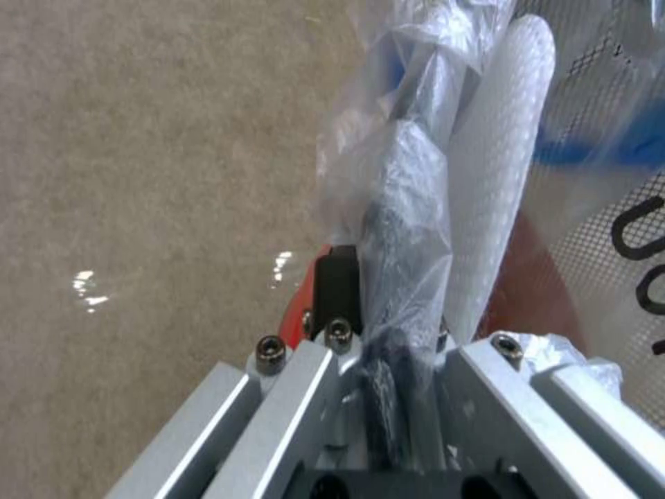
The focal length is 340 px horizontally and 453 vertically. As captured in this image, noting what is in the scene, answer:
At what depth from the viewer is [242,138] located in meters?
0.539

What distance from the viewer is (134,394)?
0.369 metres

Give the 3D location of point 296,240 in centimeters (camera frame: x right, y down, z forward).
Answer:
(-5.1, -1.0, 49.5)

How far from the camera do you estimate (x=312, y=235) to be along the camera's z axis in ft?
1.645

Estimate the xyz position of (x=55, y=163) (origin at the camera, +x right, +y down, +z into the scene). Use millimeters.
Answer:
(-365, -84, 443)

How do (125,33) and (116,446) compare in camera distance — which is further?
(125,33)

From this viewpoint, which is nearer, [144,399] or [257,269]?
[144,399]

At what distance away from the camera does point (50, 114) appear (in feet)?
1.532

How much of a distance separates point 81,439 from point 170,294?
141mm

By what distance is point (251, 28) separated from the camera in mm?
636

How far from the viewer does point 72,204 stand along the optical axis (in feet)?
1.405

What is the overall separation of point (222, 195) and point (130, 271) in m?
0.142

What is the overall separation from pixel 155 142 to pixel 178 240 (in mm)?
130

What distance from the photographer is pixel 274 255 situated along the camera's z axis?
0.478 metres

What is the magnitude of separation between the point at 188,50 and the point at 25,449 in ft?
1.552

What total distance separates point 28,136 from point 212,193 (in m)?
0.240

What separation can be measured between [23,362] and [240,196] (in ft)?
0.926

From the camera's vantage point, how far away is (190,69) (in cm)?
55.9

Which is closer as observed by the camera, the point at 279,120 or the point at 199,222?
the point at 199,222

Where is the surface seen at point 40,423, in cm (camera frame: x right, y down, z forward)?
(-29.4, 13.2, 33.8)

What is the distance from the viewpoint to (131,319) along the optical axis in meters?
0.397

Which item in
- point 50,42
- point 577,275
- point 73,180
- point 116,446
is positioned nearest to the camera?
point 577,275

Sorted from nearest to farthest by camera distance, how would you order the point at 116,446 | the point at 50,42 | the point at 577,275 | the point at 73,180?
1. the point at 577,275
2. the point at 116,446
3. the point at 73,180
4. the point at 50,42
